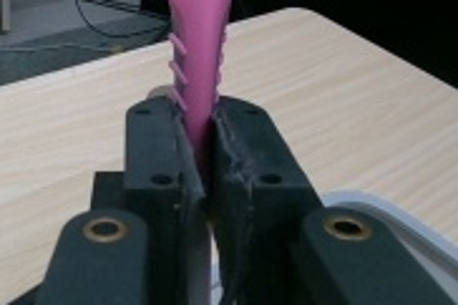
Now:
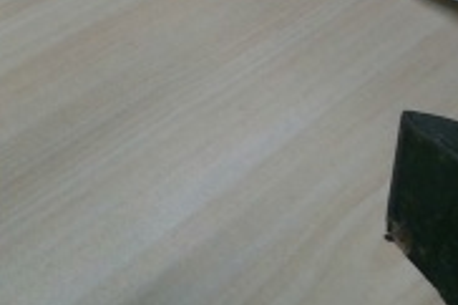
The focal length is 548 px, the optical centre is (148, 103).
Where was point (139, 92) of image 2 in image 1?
out of view
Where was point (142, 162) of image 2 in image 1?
out of view
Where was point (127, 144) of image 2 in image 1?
out of view
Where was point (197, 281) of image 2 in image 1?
out of view
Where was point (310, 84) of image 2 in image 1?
out of view
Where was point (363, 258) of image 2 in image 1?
out of view
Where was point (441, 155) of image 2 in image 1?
on the gripper
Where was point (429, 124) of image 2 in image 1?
on the gripper
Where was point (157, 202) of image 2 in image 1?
out of view
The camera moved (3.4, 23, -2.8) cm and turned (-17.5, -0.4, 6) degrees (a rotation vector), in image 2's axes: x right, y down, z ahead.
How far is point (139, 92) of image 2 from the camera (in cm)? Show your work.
Match in image 1: out of view, so can't triangulate
Estimated depth ~ 18.6 cm
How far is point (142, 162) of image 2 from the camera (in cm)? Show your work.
Match in image 1: out of view, so can't triangulate
Estimated depth ~ 16.9 cm
